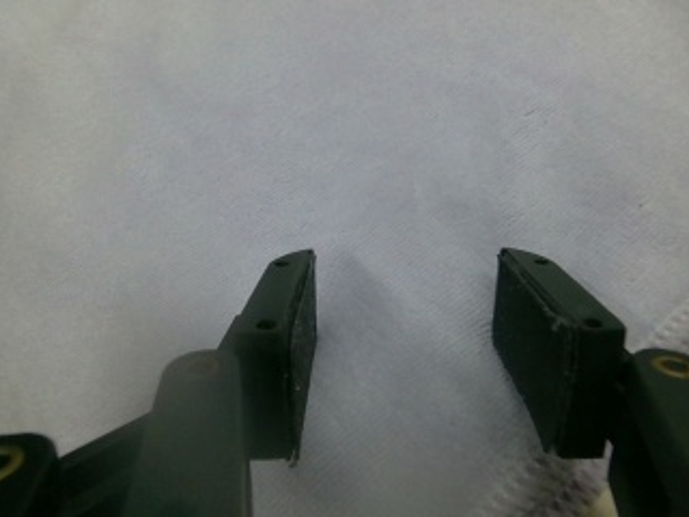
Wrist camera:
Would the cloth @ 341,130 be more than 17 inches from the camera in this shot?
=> no
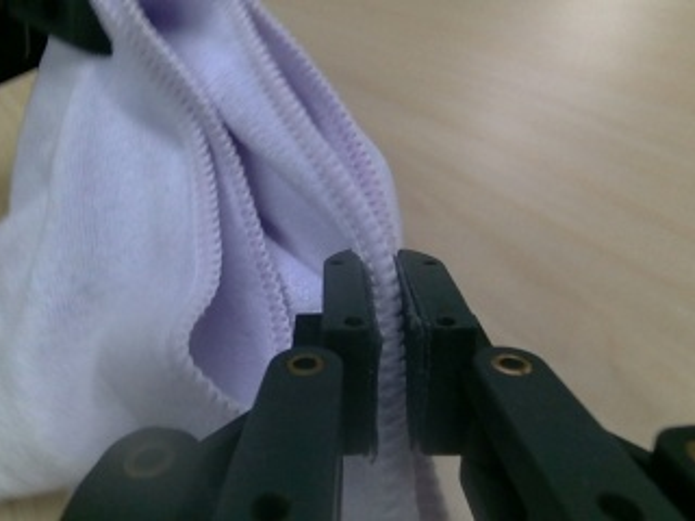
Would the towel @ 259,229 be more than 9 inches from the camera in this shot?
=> no
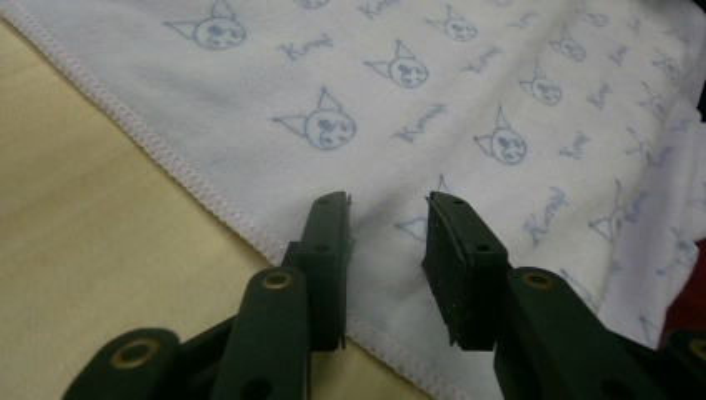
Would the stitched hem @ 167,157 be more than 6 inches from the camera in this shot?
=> no
